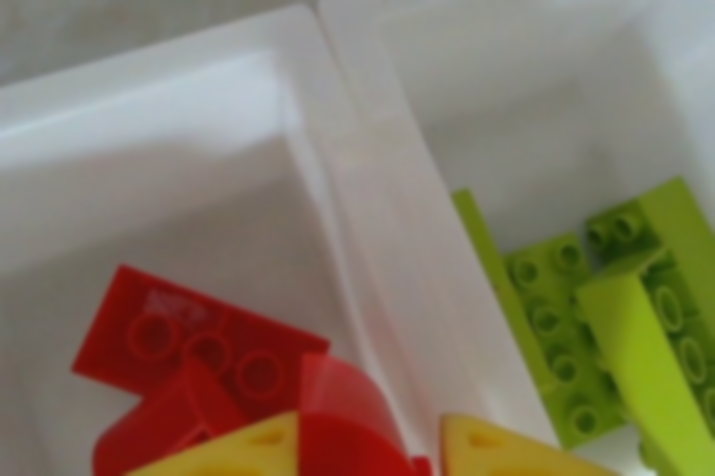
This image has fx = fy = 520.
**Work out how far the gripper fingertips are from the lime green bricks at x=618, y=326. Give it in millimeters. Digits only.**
84

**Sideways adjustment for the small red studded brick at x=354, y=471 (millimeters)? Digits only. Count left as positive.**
3

